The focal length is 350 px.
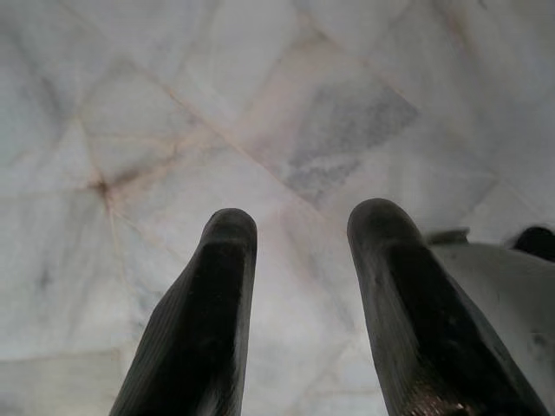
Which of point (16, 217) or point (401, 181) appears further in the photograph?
point (16, 217)

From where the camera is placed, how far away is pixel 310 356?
2.094ft

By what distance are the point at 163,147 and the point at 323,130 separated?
0.952 ft

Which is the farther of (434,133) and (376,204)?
(434,133)

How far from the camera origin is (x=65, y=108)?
2.147ft

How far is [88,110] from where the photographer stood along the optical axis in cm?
65.0

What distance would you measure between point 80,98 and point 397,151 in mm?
586

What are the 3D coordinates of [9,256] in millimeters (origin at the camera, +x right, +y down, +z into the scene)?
(-531, 96, 684)

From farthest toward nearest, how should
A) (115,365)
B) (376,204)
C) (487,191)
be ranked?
1. (115,365)
2. (487,191)
3. (376,204)

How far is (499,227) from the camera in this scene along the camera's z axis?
23.52 inches

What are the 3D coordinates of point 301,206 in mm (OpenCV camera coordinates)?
(36, -2, 625)

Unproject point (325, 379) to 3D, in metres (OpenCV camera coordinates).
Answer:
(0.081, 0.312, 0.638)

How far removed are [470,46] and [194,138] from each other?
49.8 centimetres

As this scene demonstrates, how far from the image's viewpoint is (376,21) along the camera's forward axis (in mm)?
596

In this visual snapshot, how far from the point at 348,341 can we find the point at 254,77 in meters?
0.50

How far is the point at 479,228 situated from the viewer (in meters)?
0.60

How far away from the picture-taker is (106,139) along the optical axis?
65.0 cm

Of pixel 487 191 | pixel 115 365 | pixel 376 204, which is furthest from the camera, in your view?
pixel 115 365

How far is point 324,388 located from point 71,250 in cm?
54.4

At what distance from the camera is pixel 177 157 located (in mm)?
640

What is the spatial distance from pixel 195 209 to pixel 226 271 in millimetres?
593

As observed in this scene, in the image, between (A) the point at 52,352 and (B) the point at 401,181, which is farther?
(A) the point at 52,352

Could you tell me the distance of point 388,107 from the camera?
60.3 centimetres
